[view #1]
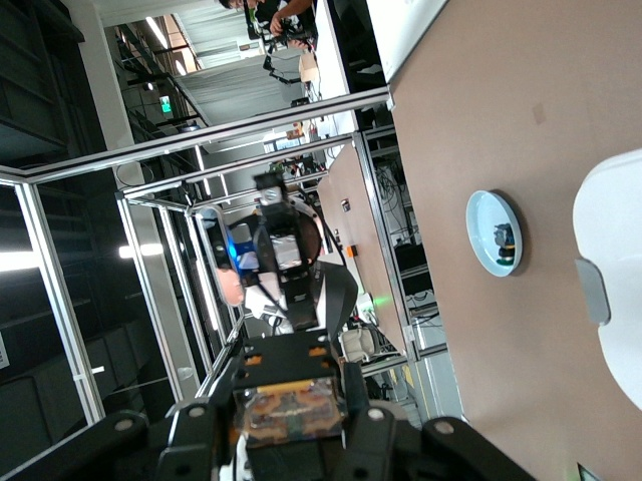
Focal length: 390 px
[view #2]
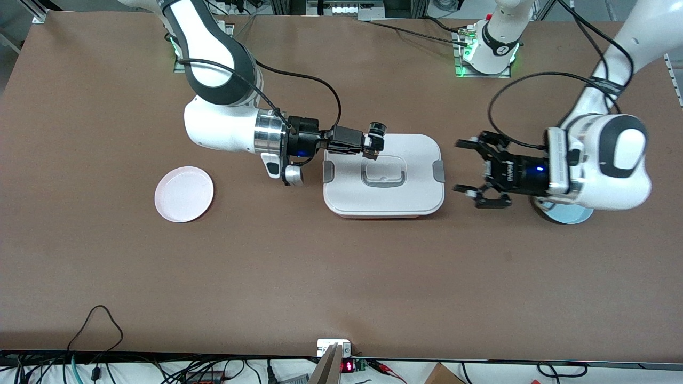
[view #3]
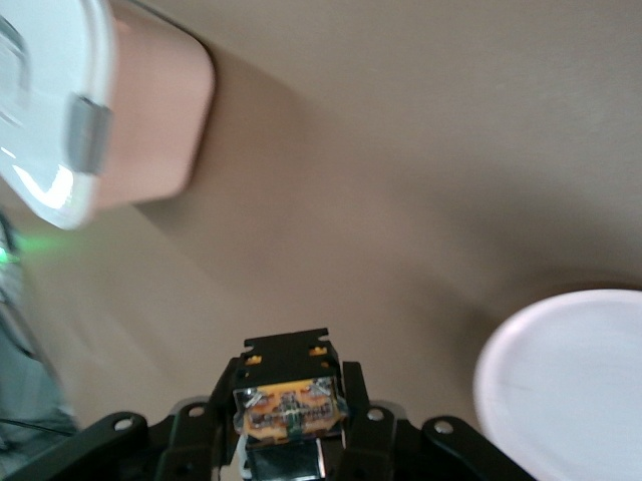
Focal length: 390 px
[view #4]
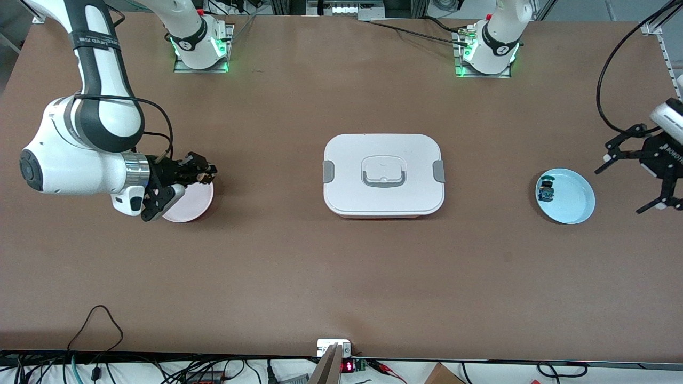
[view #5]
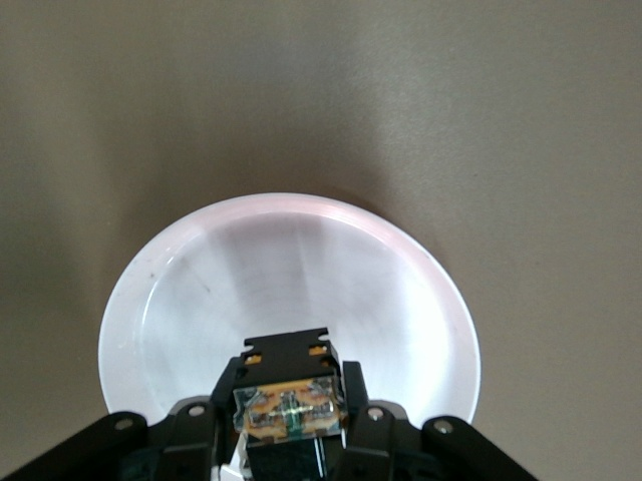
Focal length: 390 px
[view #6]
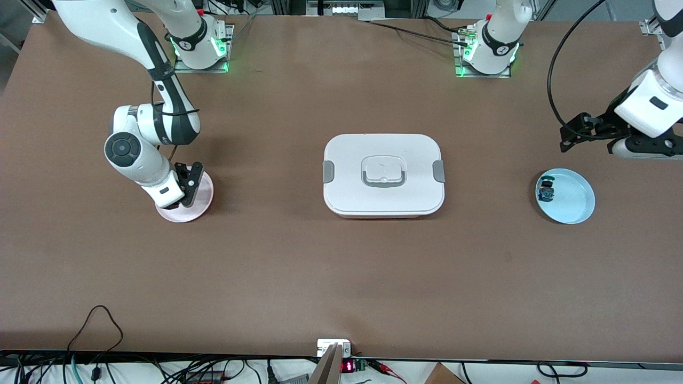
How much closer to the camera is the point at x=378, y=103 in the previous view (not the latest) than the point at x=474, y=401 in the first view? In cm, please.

103.9 cm.

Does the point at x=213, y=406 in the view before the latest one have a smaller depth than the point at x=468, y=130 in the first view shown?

Yes.

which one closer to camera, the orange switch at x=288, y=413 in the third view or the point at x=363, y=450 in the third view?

The point at x=363, y=450 in the third view.

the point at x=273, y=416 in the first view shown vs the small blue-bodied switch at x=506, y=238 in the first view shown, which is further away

The small blue-bodied switch at x=506, y=238 in the first view shown.

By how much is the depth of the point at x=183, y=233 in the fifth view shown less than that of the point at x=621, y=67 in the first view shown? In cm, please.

27.8 cm.

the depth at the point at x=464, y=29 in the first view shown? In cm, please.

74.5 cm.

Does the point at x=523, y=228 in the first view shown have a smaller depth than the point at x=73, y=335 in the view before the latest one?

No.

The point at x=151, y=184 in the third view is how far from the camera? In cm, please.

42.9 cm.

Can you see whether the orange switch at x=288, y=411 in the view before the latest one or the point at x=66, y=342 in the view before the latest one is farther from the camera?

The point at x=66, y=342 in the view before the latest one.

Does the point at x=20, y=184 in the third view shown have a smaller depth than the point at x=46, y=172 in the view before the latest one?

No.

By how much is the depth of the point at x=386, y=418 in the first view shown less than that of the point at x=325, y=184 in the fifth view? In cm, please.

6.6 cm.

